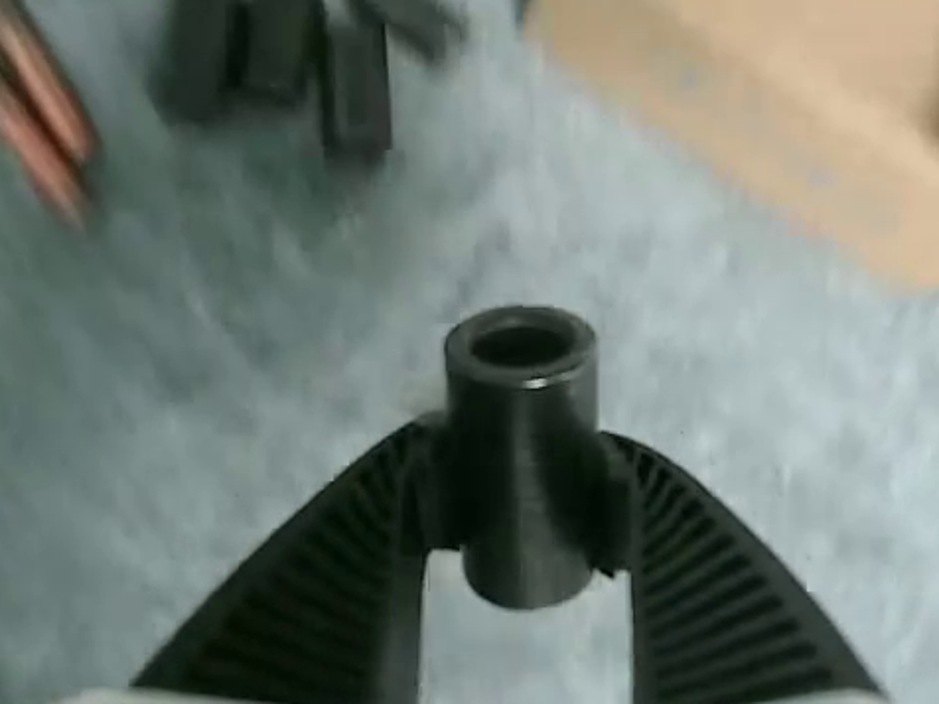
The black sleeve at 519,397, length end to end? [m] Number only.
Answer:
0.040
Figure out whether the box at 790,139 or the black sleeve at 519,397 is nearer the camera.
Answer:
black sleeve
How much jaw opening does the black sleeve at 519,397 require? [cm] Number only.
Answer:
2.2
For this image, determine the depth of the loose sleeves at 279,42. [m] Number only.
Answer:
0.227
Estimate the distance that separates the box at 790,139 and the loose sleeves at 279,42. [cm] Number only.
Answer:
14.1
